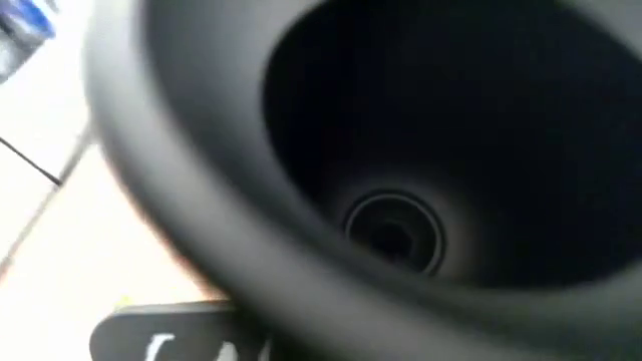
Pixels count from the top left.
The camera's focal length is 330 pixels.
quick q: pixel <7, 185> under 100 cm from the cam?
yep

Answer this for the image: pixel <72, 334> closer to the camera than pixel <126, 248>?
yep

Where along the depth axis is pixel <101, 303>, counting from the camera (cm)?
roughly 43.1 cm

Depth to pixel <83, 174>, please. I need it in cm.
roughly 57.8 cm

